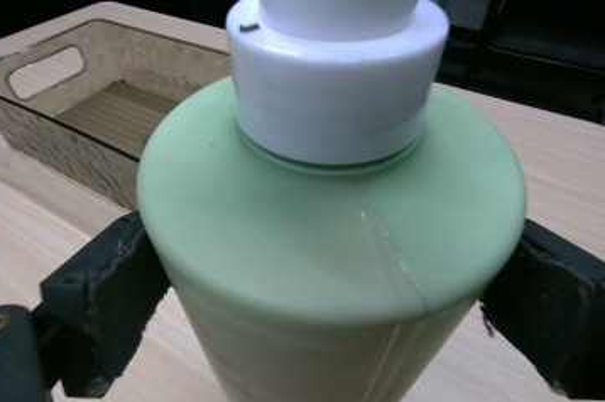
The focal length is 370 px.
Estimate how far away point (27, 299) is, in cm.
25.5
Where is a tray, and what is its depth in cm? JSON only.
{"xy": [76, 97], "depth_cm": 42.2}
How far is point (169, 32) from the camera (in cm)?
56.0
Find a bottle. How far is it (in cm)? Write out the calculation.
Position in the image: (333, 195)
Endpoints: (139, 202), (524, 202)
Size in pixels = 524 − 139 = 385 px
Real size ≈ 7.1 cm
Depth = focal length × real size / size in pixels = 370 × 7.1 / 385 = 6.8 cm
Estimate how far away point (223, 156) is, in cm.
7.0
